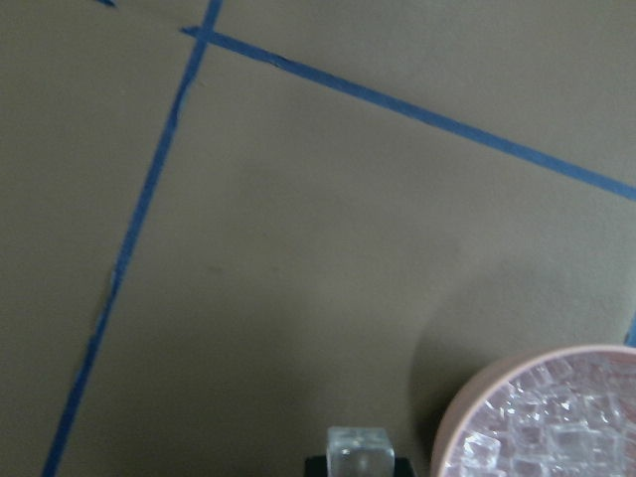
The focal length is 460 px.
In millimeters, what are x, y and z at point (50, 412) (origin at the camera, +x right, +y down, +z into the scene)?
(-215, 141, 366)

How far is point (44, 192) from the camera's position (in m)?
0.364

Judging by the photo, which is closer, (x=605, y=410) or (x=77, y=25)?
(x=605, y=410)

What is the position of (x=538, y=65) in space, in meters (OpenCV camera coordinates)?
(0.176, -0.138, 0.369)

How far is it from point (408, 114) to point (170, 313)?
248 millimetres

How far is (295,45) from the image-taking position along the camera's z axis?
36.6 centimetres

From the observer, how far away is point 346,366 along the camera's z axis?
1.213 feet

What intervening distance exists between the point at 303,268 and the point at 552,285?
201 millimetres

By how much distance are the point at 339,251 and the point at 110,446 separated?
0.240m

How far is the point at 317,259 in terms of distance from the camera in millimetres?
368

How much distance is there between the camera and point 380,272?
1.211ft

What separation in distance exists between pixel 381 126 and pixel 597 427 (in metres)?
0.264

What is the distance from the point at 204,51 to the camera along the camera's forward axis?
14.36 inches

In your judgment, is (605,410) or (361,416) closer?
(605,410)

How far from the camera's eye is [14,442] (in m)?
0.366

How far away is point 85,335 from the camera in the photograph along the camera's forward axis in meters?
0.365

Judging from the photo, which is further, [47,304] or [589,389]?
[47,304]

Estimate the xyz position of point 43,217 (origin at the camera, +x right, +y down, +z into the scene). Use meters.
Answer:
(-0.219, -0.016, 0.364)

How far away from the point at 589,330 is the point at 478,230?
0.401 feet

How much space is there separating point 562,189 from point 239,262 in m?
0.266

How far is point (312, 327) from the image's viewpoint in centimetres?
36.9
